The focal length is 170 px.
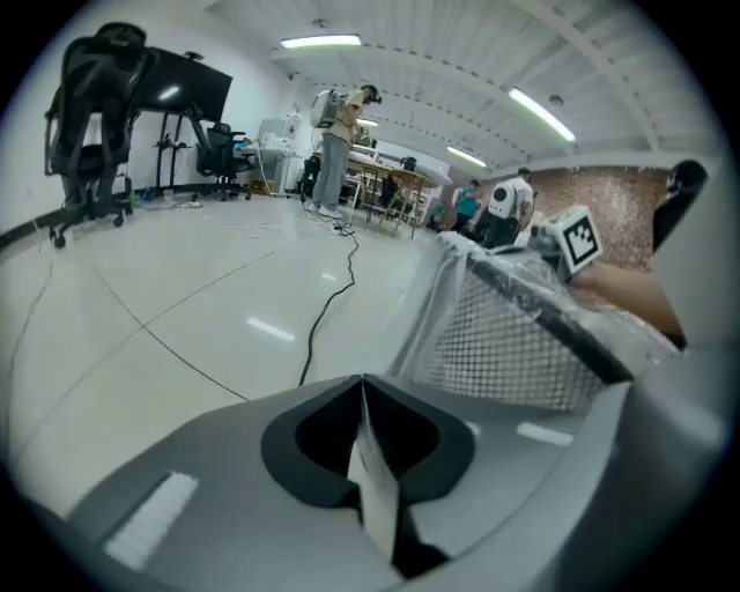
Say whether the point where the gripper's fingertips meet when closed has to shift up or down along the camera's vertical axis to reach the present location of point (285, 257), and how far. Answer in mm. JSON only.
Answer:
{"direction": "up", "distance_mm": 199}

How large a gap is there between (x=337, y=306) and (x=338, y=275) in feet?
0.650

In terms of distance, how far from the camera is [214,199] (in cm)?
140.4

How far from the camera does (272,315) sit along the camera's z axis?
365mm

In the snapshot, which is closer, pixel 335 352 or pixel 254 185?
pixel 335 352

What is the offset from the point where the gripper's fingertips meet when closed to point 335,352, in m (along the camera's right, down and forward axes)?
(-0.070, 0.062, 0.225)

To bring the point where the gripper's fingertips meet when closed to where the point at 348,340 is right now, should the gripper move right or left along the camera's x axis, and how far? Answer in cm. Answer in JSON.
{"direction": "left", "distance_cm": 4.8}

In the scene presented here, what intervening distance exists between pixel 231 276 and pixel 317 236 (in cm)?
66.3

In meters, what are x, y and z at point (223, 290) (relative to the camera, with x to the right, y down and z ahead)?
(-0.365, -0.008, 0.374)

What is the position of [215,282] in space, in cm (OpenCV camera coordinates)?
(-40.9, -3.1, 38.6)

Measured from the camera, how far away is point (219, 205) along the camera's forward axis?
118.6 centimetres

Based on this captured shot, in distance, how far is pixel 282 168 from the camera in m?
2.396

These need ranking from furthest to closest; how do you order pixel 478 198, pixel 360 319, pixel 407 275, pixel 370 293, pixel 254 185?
pixel 478 198 > pixel 254 185 > pixel 407 275 > pixel 370 293 > pixel 360 319

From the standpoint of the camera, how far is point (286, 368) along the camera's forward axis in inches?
10.59

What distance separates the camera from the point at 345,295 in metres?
0.532

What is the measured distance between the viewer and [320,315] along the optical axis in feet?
1.283

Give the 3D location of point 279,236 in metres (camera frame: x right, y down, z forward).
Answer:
(-0.462, -0.304, 0.841)

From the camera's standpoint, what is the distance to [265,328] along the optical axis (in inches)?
12.81

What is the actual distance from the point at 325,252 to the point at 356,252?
0.197 meters

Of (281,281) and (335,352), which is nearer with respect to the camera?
(335,352)

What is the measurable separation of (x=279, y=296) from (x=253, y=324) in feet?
0.391

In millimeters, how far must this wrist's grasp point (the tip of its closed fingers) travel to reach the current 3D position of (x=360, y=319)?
342

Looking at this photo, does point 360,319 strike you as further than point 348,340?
Yes

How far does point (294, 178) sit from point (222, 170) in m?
3.180

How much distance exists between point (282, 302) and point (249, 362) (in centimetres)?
19.0

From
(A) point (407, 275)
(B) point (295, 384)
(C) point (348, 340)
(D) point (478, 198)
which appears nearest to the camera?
(B) point (295, 384)

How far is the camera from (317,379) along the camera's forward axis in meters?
0.270
